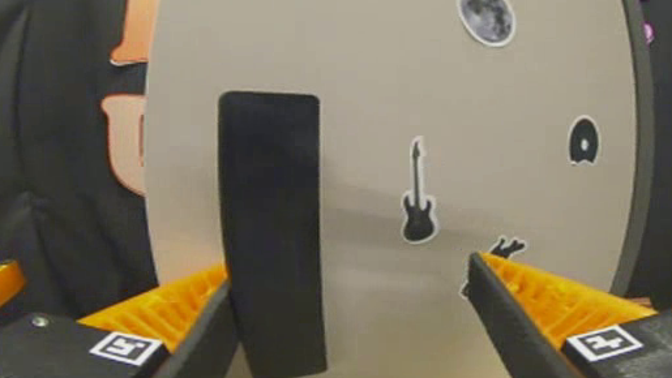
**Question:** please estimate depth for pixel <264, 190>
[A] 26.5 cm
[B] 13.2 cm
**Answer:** B

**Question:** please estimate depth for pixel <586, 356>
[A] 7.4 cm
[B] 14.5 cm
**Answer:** A

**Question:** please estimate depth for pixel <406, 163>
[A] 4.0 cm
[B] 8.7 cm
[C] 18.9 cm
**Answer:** C

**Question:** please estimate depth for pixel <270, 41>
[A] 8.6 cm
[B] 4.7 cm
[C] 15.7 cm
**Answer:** C

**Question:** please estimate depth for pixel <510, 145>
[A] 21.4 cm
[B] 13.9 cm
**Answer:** A

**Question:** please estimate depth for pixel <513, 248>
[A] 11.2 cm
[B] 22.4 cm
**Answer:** B

